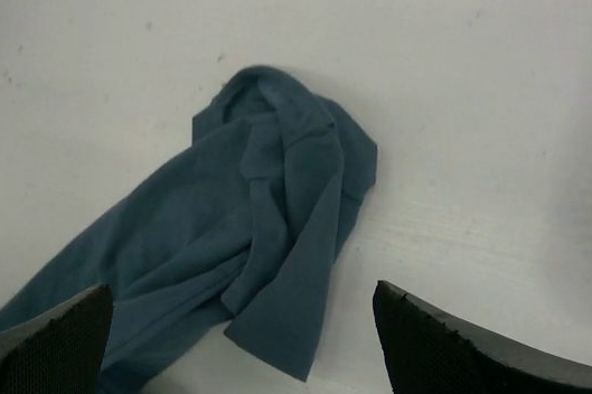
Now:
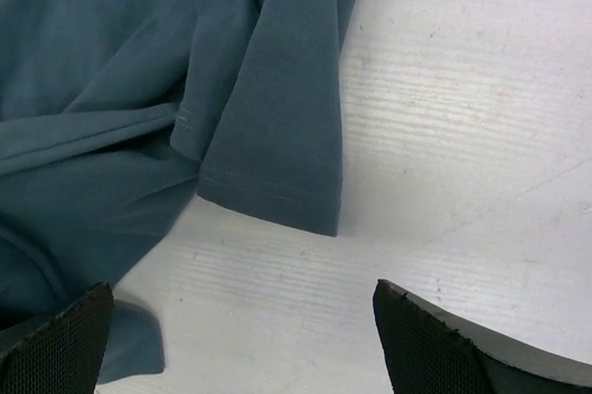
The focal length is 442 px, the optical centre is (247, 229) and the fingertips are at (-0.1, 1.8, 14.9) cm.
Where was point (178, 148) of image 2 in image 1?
[225, 303]
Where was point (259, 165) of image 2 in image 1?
[270, 326]
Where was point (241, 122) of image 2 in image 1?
[268, 300]
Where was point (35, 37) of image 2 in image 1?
[149, 218]
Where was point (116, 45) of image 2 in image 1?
[200, 232]
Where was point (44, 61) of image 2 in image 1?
[151, 234]
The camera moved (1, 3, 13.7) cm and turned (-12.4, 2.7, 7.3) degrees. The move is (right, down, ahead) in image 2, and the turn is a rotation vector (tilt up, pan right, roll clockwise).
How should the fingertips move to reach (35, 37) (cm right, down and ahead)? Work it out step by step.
In image 1: (149, 218)
Lens distortion: small
With the camera's turn undone = (149, 218) rotated by (12.4, -2.7, -7.3) degrees = (117, 134)
Parallax in y = 134 - 37 = 97 px
Pixels from centre = 134 - 229 = -95 px
Depth = (focal length · move down - pixels from centre · move ahead) / parallax = (442 · 3 - (-95) · 13.7) / 97 = (1326 - (-1301.5)) / 97 = 2627.5 / 97 = 27.1 cm
Right of the camera ≈ -13.2 cm
Down from the camera ≈ -12.0 cm
Offset = (right, down, depth) - fingertips = (-13.2, -12.0, 27.1) - (-0.1, 1.8, 14.9) = (-13.1, -13.8, 12.2) cm
If I closed now, would that point be between the fingertips? no
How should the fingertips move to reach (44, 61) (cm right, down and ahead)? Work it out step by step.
In image 1: (151, 234)
Lens distortion: small
With the camera's turn undone = (151, 234) rotated by (12.4, -2.7, -7.3) degrees = (122, 151)
Parallax in y = 151 - 61 = 90 px
Pixels from centre = 151 - 229 = -78 px
Depth = (focal length · move down - pixels from centre · move ahead) / parallax = (442 · 3 - (-78) · 13.7) / 90 = (1326 - (-1068.6)) / 90 = 2394.6 / 90 = 26.6 cm
Right of the camera ≈ -12.4 cm
Down from the camera ≈ -10.3 cm
Offset = (right, down, depth) - fingertips = (-12.4, -10.3, 26.6) - (-0.1, 1.8, 14.9) = (-12.3, -12.1, 11.7) cm
If I closed now, would that point be between the fingertips? no
